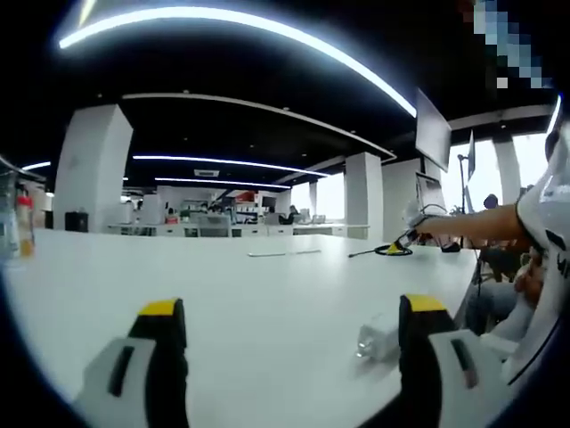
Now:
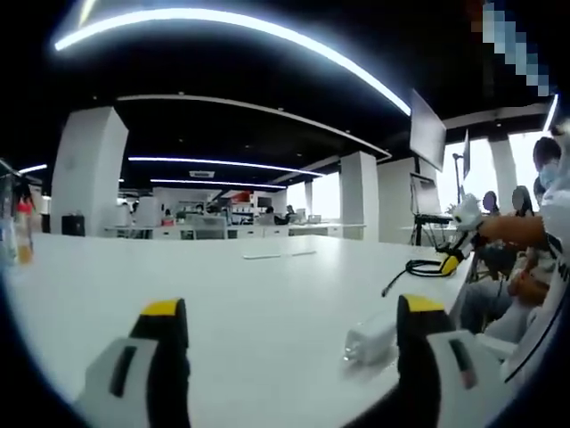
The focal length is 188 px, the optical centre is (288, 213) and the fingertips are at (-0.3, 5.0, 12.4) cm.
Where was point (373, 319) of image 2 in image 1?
[378, 317]
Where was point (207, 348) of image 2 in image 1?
[207, 346]
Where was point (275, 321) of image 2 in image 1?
[280, 319]
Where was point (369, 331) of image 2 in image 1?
[381, 326]
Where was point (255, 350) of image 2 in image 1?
[259, 349]
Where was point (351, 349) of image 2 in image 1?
[365, 344]
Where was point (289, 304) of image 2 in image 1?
[295, 302]
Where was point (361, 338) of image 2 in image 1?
[374, 333]
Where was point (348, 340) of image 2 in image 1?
[361, 335]
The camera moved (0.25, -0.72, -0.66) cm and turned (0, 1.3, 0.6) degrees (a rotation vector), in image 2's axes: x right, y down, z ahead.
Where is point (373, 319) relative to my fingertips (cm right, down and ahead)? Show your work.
Match in image 1: (378, 317)
Lens distortion: too large to triangulate
Depth ≈ 15.6 cm
Right of the camera ≈ 8.7 cm
Down from the camera ≈ 10.9 cm
From the fingertips = (right, down, depth) - fingertips = (8.7, 10.9, 15.6) - (-0.3, 5.0, 12.4) = (9.0, 5.9, 3.2) cm
If I closed now, would that point be between the fingertips? no
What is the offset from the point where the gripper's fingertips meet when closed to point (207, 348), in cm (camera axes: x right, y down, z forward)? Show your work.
Match in image 1: (207, 346)
Lens distortion: too large to triangulate
Depth ≈ 15.2 cm
Right of the camera ≈ -8.9 cm
Down from the camera ≈ 14.8 cm
From the fingertips = (right, down, depth) - fingertips = (-8.9, 14.8, 15.2) - (-0.3, 5.0, 12.4) = (-8.6, 9.8, 2.8) cm
If I closed now, would that point be between the fingertips? no
